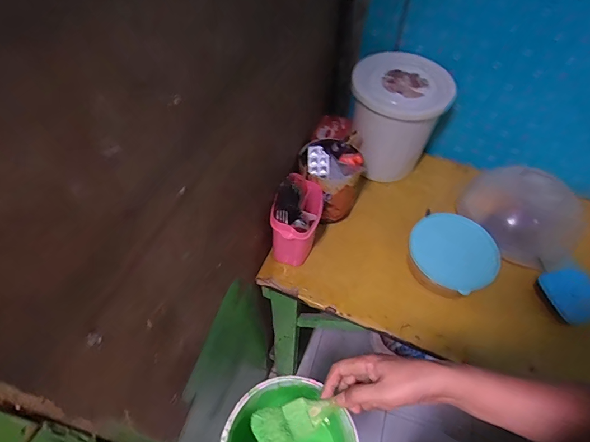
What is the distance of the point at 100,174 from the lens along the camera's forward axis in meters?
0.274

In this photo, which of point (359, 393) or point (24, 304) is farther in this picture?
point (359, 393)

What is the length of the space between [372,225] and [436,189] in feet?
0.726

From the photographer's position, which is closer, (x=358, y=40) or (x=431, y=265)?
(x=431, y=265)

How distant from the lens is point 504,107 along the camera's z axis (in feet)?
3.188

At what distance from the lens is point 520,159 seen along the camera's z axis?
1065mm

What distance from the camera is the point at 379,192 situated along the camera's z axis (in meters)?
0.994

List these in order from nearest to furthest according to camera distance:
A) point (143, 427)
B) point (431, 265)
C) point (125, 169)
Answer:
point (125, 169), point (143, 427), point (431, 265)

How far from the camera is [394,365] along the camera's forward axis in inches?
17.22

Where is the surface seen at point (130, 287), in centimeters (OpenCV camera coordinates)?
(-15.9, 6.4, 34.4)

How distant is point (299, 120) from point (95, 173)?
2.658 ft

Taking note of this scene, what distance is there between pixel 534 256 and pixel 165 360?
2.644 feet

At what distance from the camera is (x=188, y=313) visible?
1.641 ft

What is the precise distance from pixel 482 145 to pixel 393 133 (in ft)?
1.135

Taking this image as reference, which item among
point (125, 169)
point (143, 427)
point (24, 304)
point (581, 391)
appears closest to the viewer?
point (24, 304)

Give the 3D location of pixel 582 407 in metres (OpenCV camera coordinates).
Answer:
(0.308, 0.200, 0.383)

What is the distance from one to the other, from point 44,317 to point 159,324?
0.591 feet

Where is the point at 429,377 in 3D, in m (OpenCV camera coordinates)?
(0.158, 0.185, 0.422)

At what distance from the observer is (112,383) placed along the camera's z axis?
1.223 ft

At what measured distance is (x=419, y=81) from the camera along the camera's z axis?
2.909ft

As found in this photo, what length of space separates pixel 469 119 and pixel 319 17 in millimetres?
505

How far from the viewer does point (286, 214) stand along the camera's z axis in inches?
27.83

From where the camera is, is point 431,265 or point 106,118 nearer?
point 106,118
